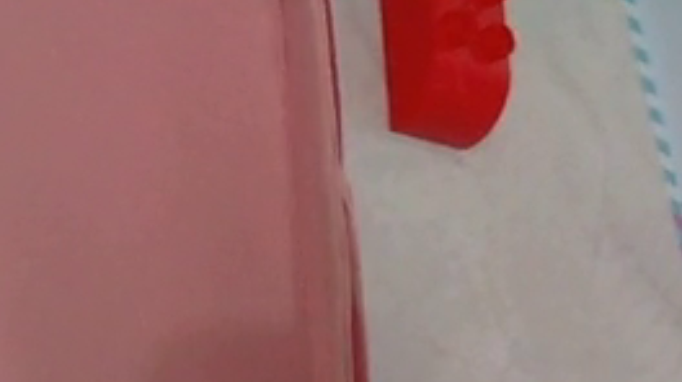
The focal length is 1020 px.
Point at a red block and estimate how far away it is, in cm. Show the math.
Position in the image: (445, 27)
Edge pixels: (383, 31), (507, 22)
Apparent span = sqrt((507 - 383)^2 + (31 - 22)^2) = 124 px
Actual span ≈ 3.4 cm
Depth = focal length * actual span / apparent span = 1020 * 3.4 / 124 = 28.0 cm
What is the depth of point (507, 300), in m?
0.297
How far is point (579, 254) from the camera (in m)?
0.328
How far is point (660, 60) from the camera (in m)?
0.393
